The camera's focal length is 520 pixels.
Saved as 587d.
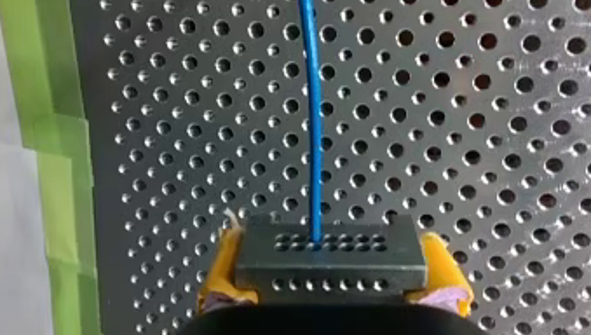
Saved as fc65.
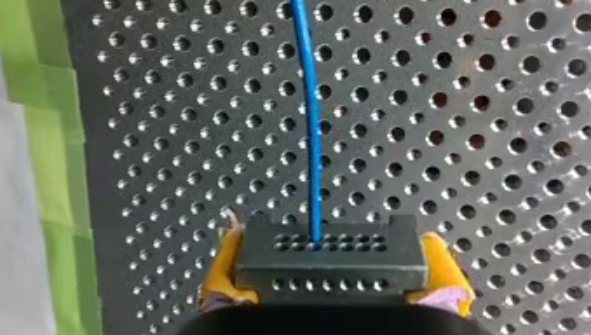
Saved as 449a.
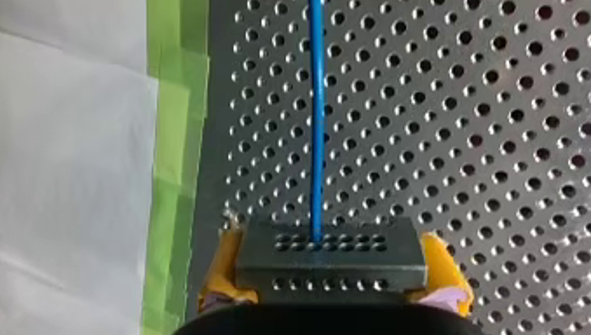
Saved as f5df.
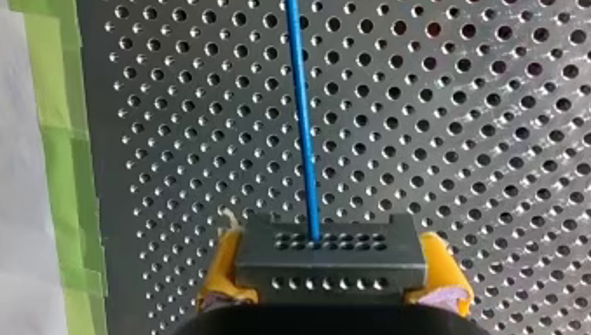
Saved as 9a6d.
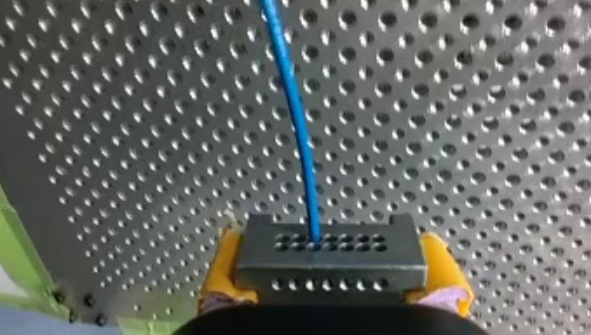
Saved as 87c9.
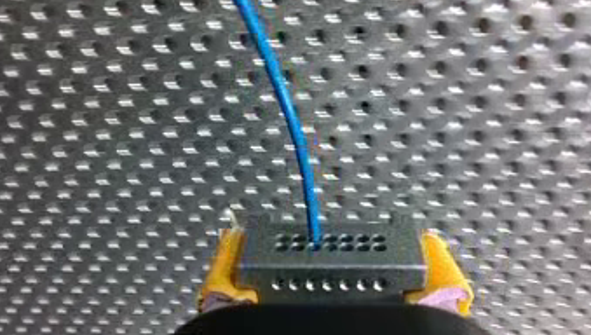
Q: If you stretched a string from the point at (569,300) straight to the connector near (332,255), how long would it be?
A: roughly 28.4 cm
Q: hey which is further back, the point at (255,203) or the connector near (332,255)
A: The point at (255,203) sits farther back.
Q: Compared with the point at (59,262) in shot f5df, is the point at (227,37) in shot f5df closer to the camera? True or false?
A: True.
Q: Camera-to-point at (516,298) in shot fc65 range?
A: Its depth is about 29.3 cm.
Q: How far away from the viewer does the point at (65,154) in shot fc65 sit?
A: Roughly 34.6 cm from the viewpoint.
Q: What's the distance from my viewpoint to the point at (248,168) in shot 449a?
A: Maybe 39.9 cm.
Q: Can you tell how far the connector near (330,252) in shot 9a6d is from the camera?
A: The camera is 11.5 cm from the connector near (330,252) in shot 9a6d.
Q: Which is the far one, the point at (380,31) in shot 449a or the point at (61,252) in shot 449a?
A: It's the point at (61,252) in shot 449a.
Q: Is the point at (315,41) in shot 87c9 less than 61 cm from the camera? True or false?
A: True.
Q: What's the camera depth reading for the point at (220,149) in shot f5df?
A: 37.7 cm from the camera.
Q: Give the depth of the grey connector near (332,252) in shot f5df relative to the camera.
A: About 11.5 cm.
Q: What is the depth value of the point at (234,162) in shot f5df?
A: Looks like 37.9 cm.
